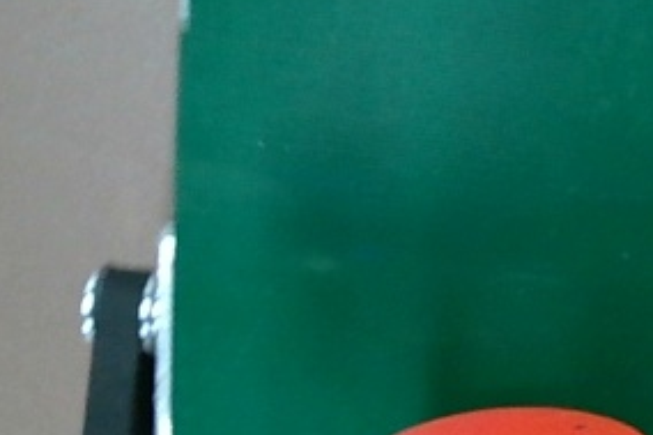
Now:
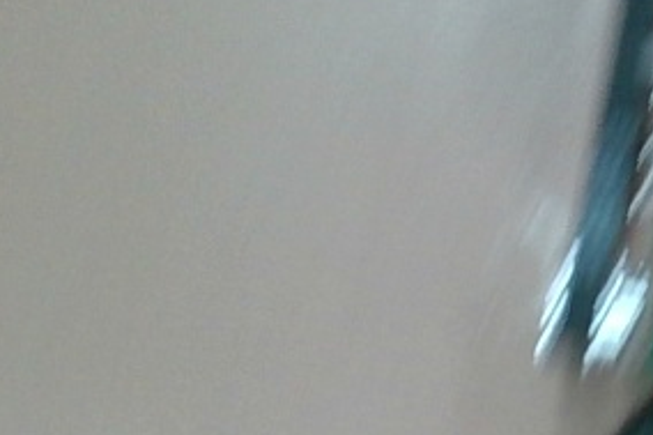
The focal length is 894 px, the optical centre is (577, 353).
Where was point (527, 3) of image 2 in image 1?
[40, 356]
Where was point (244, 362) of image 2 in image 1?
out of view
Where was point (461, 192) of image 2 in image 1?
out of view
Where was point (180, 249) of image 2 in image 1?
out of view
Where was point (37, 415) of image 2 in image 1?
out of view
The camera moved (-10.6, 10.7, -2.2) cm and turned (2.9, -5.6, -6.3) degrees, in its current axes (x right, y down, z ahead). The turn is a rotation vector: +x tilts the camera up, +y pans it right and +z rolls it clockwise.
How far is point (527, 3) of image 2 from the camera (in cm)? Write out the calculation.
Match in image 1: (40, 356)
Lens distortion: small
With the camera's turn undone = (40, 356) rotated by (-2.9, 5.6, 6.3) degrees = (153, 349)
Disparity in x = 153 - 527 = -374 px
Pixels from centre = 153 - 577 = -424 px
Depth = (focal length * move right - pixels from centre * move ahead) / disparity = (894 * (-10.6) - (-424) * (-2.2)) / (-374) = (-9476.4 - 932.8) / (-374) = -10409.2 / (-374) = 27.8 cm
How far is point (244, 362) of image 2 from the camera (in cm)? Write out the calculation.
Match in image 1: out of view, so can't triangulate
Estimated depth ≈ 29.2 cm
